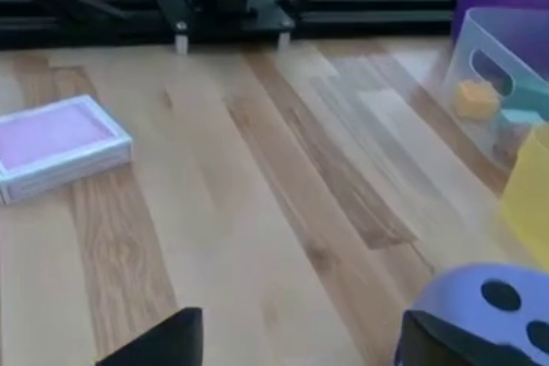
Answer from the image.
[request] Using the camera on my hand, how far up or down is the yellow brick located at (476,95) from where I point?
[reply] 2.9 centimeters up.
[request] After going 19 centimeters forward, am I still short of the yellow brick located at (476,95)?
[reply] Yes.
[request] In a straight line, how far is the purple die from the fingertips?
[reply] 13.0 centimeters.
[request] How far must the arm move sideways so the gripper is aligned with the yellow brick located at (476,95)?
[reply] 17.3 centimeters right.
